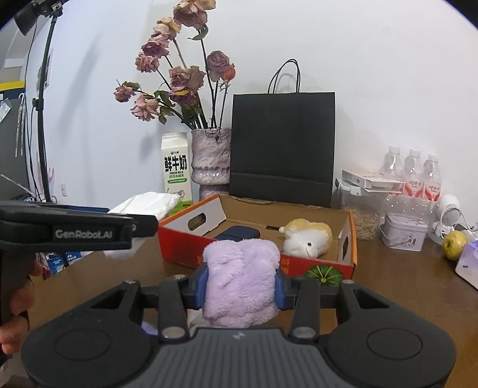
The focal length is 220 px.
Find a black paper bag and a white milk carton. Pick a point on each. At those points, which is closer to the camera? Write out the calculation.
Black paper bag: at (283, 140), depth ≈ 47.9 cm
White milk carton: at (175, 148), depth ≈ 54.0 cm
Compare the depths: 47.9 < 54.0
Closer: black paper bag
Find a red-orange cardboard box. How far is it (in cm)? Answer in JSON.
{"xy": [185, 233], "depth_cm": 34.8}
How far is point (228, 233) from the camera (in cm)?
45.1
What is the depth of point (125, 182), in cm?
88.5
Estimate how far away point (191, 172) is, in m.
0.582
